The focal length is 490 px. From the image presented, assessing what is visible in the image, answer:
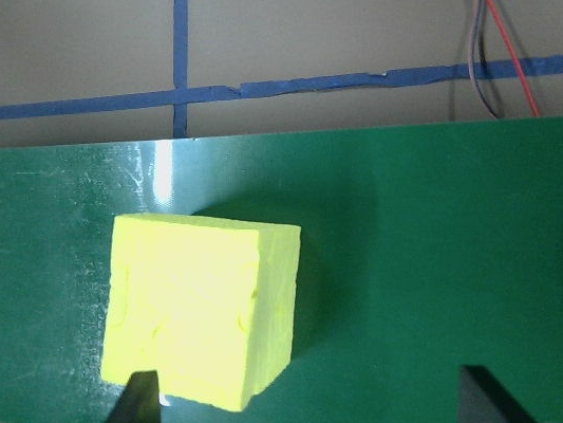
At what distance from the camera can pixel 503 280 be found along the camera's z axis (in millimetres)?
201

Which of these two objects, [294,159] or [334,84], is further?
[334,84]

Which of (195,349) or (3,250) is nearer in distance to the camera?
(195,349)

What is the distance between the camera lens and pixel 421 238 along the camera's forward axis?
210 mm

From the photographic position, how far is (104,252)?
0.247 m

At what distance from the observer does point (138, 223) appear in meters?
0.191

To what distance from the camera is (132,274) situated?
0.631ft

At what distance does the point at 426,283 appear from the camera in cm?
20.9

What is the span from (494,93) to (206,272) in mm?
188

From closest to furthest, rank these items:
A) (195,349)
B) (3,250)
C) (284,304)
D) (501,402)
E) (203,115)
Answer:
(501,402)
(195,349)
(284,304)
(3,250)
(203,115)

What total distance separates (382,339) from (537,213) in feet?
0.269

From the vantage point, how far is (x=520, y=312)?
200 millimetres

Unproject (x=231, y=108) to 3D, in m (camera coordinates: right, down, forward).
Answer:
(-0.031, -0.065, 0.307)

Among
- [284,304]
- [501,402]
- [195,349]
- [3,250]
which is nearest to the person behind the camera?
[501,402]

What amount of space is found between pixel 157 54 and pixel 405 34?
158mm

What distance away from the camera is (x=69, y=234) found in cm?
25.3

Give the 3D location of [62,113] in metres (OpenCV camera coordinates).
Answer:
(-0.154, -0.069, 0.339)

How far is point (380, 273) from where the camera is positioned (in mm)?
214

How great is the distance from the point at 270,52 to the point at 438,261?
16.8 centimetres

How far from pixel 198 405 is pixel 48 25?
0.281m

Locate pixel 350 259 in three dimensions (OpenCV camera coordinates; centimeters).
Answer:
(3.0, 2.1, 21.7)

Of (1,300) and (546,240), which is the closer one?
(546,240)

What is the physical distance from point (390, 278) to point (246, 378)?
0.076 m
